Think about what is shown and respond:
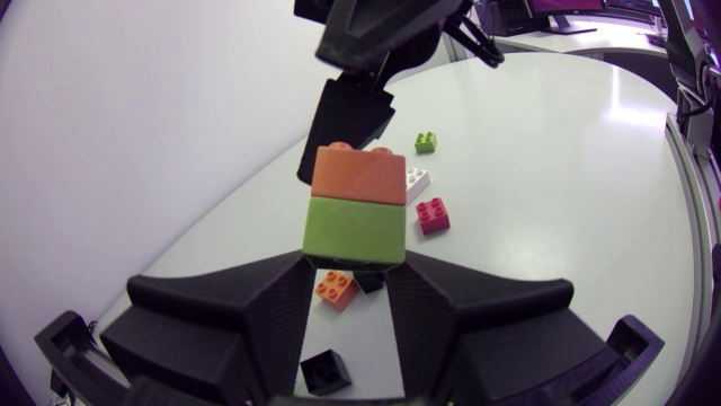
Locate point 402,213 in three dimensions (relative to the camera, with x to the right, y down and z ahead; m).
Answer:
(0.018, 0.010, 0.085)

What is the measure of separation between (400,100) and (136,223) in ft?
2.58

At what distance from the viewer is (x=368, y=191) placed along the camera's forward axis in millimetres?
88

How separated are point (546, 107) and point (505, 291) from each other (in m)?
0.49

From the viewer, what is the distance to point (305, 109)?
2.457 feet

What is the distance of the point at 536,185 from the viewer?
0.804 feet

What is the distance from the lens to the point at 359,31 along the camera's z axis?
0.06 metres

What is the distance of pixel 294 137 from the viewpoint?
0.74 meters

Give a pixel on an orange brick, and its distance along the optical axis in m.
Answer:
(358, 174), 0.089 m

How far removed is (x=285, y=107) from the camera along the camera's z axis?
70.7cm

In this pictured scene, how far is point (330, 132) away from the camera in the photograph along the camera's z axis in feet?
0.47

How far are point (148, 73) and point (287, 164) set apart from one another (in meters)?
0.44

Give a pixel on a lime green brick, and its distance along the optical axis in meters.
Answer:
(355, 229), 0.083 meters

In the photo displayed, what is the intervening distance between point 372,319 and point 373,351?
0.03m

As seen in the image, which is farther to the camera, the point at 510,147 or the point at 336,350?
the point at 510,147

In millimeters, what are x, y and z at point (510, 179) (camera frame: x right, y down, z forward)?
(202, -5, 273)

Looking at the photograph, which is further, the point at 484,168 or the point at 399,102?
the point at 399,102

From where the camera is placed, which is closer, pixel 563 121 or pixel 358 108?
pixel 358 108

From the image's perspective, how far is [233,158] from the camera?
0.64 m
